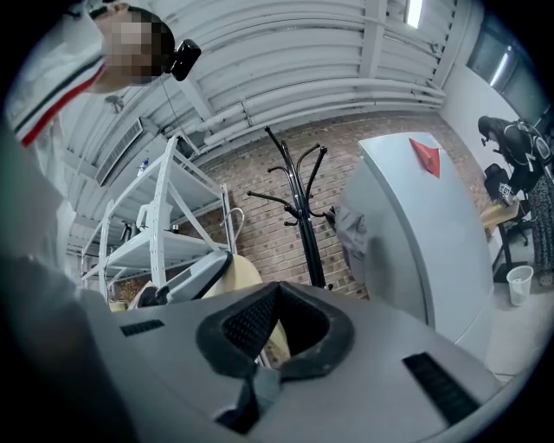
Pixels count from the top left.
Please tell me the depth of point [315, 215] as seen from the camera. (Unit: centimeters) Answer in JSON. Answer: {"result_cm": 49.8}
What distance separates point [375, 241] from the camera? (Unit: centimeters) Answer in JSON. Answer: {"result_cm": 52.5}
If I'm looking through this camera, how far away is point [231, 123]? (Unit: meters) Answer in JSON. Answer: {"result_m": 1.161}
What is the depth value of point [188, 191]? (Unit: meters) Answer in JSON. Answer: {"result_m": 0.879}
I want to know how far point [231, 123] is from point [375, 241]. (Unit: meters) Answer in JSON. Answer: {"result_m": 1.607}
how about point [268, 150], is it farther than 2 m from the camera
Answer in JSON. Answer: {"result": false}
